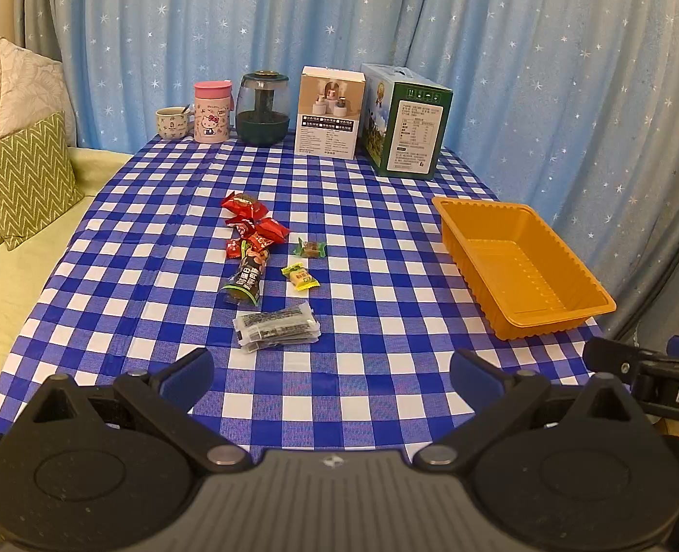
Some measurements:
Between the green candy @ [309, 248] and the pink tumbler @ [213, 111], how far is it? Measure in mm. 464mm
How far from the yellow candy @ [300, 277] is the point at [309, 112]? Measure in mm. 426mm
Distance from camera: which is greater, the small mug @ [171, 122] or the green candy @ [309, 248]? the small mug
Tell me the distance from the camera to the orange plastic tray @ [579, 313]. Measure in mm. 380mm
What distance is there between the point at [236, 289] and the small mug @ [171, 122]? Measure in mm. 560mm
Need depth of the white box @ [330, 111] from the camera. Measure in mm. 698mm
